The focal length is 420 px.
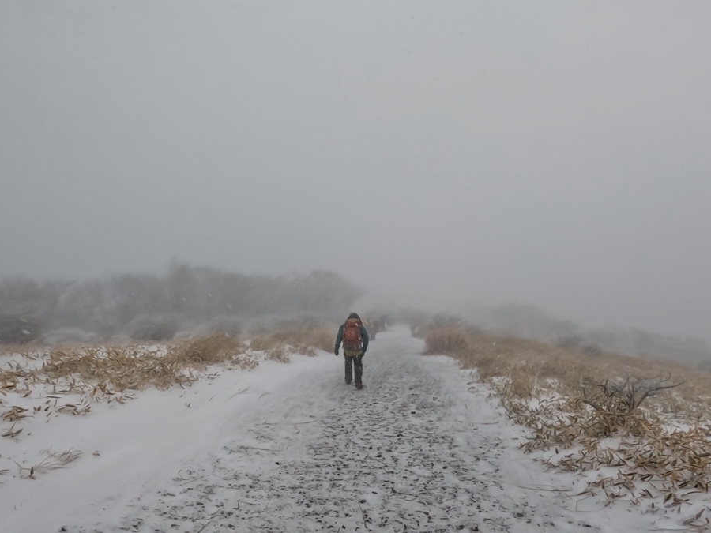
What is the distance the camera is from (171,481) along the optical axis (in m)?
4.56

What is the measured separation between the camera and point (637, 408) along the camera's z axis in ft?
18.2

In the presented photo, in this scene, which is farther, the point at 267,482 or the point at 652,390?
the point at 652,390

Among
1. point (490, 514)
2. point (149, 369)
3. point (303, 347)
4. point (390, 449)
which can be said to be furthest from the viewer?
point (303, 347)

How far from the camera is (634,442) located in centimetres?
486

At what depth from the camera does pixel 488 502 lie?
4.23 metres

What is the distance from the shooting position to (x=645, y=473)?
416 centimetres

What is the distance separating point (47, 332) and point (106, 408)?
430 inches

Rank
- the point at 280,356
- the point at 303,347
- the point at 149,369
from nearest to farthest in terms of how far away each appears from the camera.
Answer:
the point at 149,369 → the point at 280,356 → the point at 303,347

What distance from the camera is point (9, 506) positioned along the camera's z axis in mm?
3563

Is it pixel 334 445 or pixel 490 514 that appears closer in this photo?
pixel 490 514

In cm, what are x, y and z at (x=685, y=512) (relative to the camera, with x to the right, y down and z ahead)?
(280, 209, 350)

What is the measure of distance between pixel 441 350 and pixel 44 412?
1557 cm

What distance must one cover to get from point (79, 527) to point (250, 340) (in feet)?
42.8

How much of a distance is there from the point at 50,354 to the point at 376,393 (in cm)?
662

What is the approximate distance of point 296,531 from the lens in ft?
11.9

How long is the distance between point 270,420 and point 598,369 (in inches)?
385

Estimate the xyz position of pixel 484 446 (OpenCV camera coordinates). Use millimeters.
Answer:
(1875, 2622, 5997)

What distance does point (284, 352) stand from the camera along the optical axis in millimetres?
14348

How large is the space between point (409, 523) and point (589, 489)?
6.47 ft

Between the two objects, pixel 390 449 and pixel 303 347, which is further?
pixel 303 347

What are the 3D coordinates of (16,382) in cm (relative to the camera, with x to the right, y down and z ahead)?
(-448, 155, 551)

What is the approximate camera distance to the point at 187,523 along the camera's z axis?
371 centimetres
